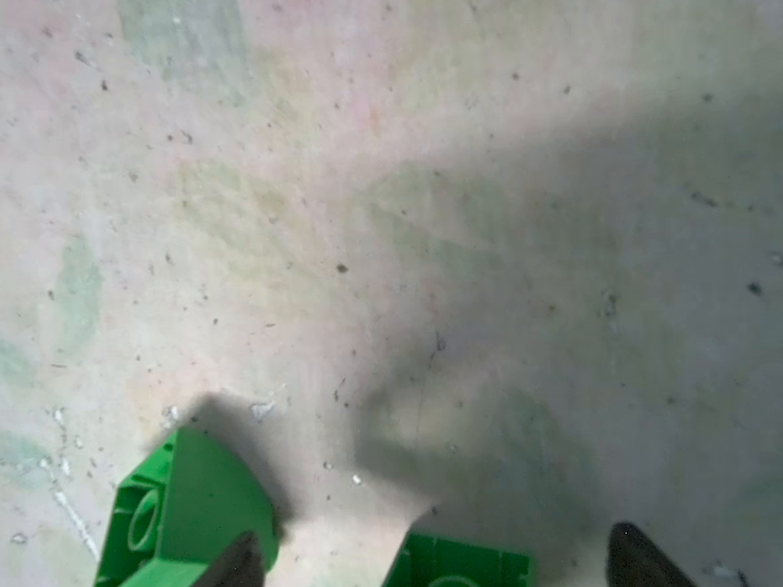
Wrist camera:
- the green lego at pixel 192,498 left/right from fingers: 2 inches to the left
